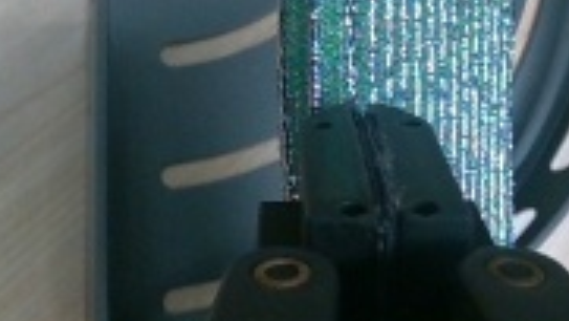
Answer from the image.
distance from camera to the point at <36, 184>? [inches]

8.3 in

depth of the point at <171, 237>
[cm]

22.2 cm

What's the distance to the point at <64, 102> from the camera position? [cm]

21.6 cm

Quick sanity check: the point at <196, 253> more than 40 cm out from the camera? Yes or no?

no

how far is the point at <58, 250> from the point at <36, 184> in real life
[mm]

21 mm

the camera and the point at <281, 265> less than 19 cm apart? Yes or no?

yes

